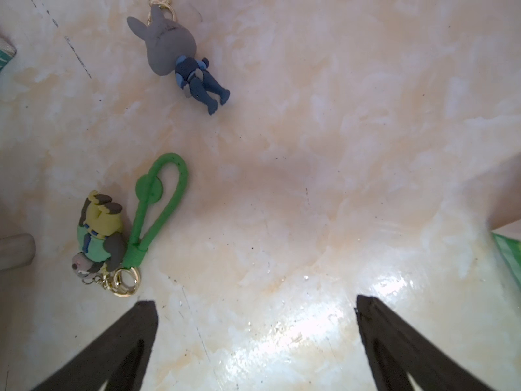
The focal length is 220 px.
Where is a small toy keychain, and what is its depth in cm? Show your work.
Pixel: (169, 39)
Endpoints: (156, 73), (196, 47)
Span in the image = √((196 - 156)² + (73 - 47)²) = 48 px
True span ≈ 3.3 cm
Distance from the camera = focal length · true span / span in the image = 220 · 3.3 / 48 = 15.1 cm
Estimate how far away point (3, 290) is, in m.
0.206
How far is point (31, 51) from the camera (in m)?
0.194
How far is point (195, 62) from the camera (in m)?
0.150
